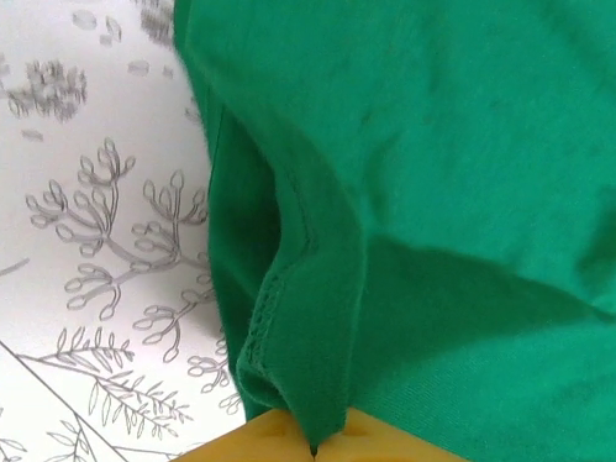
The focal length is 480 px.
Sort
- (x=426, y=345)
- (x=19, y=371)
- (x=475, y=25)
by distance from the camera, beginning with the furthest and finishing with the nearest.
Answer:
(x=475, y=25) → (x=426, y=345) → (x=19, y=371)

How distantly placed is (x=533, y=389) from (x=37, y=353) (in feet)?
0.58

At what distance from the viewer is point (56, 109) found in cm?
14.9

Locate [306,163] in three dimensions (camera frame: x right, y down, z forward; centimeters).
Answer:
(0.0, -2.1, 15.2)

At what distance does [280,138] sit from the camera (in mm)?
157

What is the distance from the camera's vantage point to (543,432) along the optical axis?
18.6cm

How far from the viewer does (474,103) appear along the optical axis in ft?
0.61

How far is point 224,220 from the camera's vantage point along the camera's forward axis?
0.15 metres

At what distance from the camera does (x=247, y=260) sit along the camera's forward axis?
0.504ft

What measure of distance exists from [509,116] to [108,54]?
0.481 feet

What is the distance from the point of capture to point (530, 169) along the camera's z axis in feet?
0.62

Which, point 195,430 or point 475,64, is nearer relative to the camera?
point 195,430

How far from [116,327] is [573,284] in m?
0.17

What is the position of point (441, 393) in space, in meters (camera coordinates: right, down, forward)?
(0.048, 0.058, 0.170)

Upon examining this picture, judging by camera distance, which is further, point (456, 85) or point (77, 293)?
point (456, 85)

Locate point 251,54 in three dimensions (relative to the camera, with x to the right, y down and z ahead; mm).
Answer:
(-19, -59, 164)

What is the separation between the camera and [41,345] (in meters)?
0.14

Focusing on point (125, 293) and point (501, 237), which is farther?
point (501, 237)

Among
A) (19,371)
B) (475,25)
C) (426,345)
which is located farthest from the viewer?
(475,25)

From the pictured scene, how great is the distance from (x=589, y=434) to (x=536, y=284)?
67 millimetres

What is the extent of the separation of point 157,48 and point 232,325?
93 millimetres

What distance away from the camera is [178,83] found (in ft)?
0.52

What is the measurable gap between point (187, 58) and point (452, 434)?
0.530 ft
